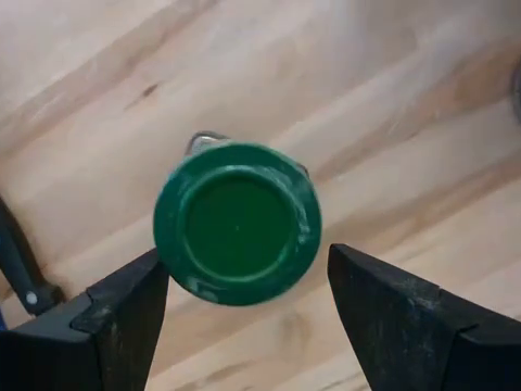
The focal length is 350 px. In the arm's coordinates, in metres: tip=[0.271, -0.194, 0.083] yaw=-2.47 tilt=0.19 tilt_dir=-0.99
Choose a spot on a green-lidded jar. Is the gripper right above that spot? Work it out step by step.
Green-lidded jar: at (237, 212)
Where the gripper would land: (244, 259)
Gap right in the picture ≈ -0.004 m
Gap up in the picture ≈ 0.019 m
Picture right, in the arm's axes = (cos(yaw), sin(yaw)) = (cos(-2.47), sin(-2.47)) = (-0.783, -0.622)
Picture up, in the arm's axes = (-sin(yaw), cos(yaw)) = (0.622, -0.783)
Move = gap right × picture right + gap up × picture up = -0.004 × (-0.783, -0.622) + 0.019 × (0.622, -0.783) = (0.015, -0.012) m
Goal = tip + move = (0.271, -0.194) + (0.015, -0.012) = (0.286, -0.206) m
Length of the move = √(0.015² + (-0.012)²) = 0.019 m
Lined up (within 0.02 m)? 0.019 < 0.02, so yes
